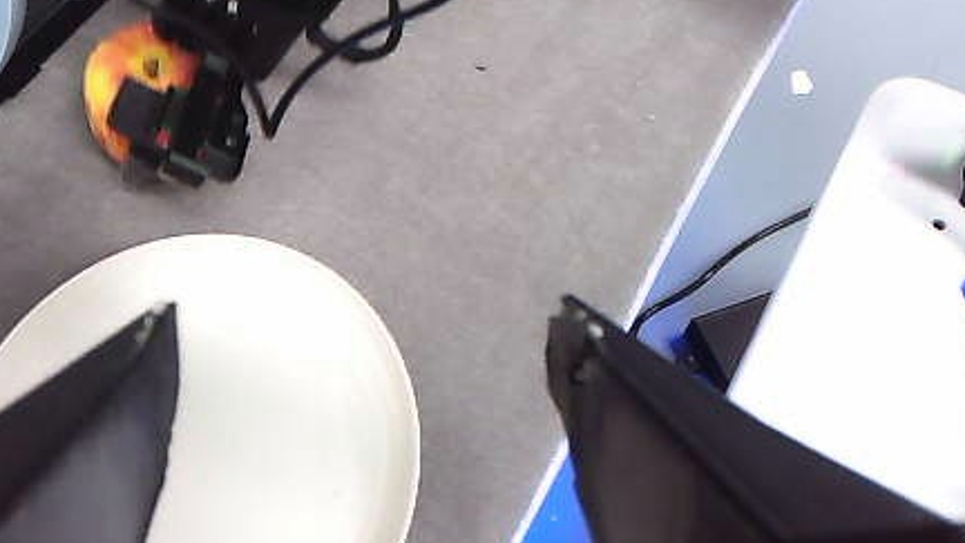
<question>Would you say the white plate located at (222, 439) sits to the left of the gripper? (Y/N)</question>
<answer>Y</answer>
<question>As the frame is displayed, does the white plate located at (222, 439) sit down or up from the apple?</question>
<answer>down</answer>
<question>Looking across the image horizontally, which side of the gripper fingers is the apple on?</question>
<answer>left</answer>
